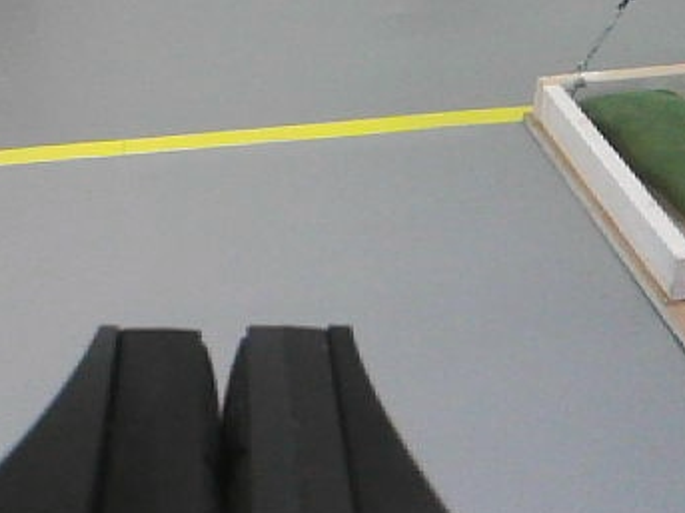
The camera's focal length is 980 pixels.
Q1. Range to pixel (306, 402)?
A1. 0.4 feet

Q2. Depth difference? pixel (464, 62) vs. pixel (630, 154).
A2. 1.2 feet

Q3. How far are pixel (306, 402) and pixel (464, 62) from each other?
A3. 6.5 feet

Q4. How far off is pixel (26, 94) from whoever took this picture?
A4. 6.4 feet

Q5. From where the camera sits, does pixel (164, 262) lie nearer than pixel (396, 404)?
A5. No

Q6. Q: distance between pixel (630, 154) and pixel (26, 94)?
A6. 3.8 feet

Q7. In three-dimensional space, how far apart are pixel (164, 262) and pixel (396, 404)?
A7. 1.4 feet

